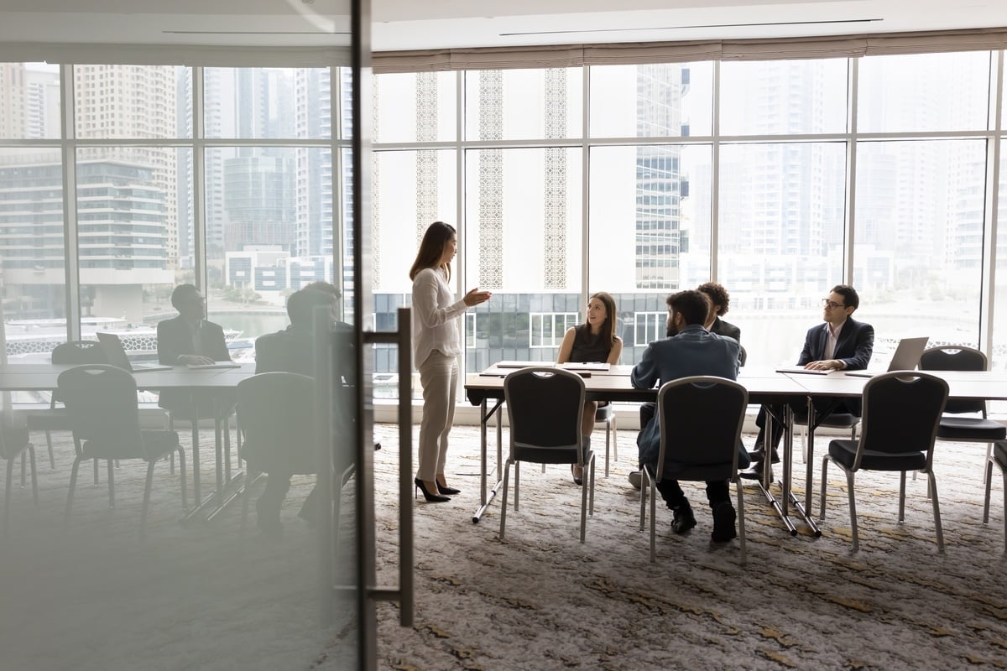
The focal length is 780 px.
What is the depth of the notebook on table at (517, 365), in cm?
513.3
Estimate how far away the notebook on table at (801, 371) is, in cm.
505.1
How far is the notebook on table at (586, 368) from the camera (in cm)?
505.1
